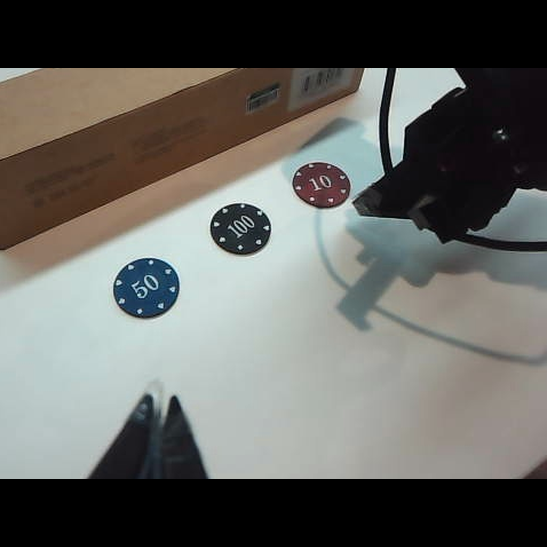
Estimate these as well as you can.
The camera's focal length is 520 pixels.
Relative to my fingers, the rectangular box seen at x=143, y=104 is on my left.
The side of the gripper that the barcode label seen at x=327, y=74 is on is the right.
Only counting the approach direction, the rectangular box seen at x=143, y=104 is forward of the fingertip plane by 0.227 m.
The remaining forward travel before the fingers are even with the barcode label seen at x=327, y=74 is 0.310 m.
